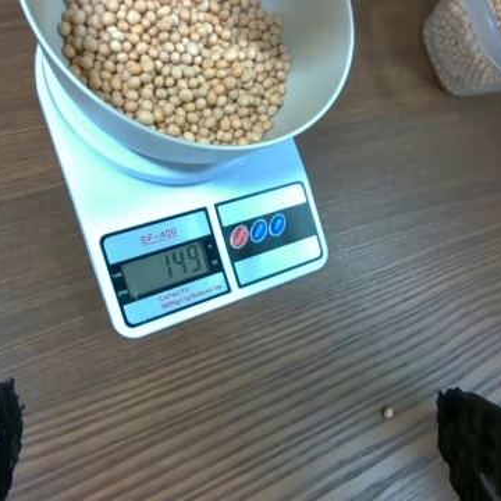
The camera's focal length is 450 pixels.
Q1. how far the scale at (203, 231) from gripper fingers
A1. about 19.0 cm

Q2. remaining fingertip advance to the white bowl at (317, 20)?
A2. about 22.2 cm

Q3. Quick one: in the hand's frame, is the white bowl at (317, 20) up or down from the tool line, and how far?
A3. up by 7.8 cm

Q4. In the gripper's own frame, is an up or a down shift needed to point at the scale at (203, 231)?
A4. down

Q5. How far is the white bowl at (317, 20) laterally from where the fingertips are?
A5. right by 4.5 cm

